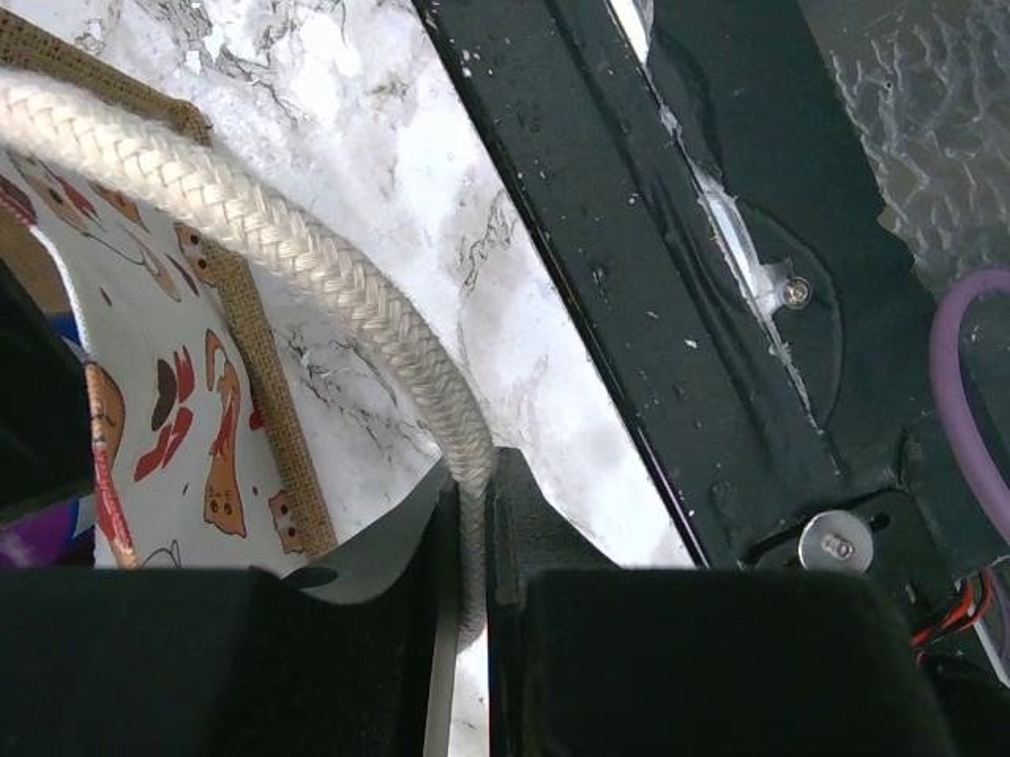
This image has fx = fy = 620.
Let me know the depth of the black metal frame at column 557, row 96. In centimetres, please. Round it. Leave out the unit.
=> 23
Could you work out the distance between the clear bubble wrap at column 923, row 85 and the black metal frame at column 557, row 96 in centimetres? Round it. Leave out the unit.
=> 14
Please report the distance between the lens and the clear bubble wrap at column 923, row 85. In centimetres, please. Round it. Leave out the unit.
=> 23
